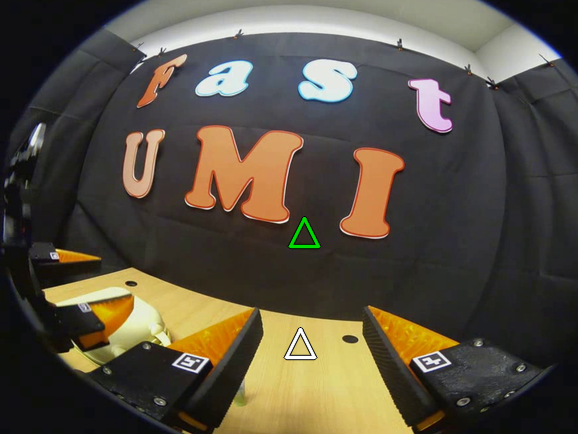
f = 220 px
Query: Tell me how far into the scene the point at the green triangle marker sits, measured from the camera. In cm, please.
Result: About 66.5 cm from the camera.
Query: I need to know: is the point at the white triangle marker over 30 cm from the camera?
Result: Yep
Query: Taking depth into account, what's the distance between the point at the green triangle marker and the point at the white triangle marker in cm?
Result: Estimated: 40.5 cm.
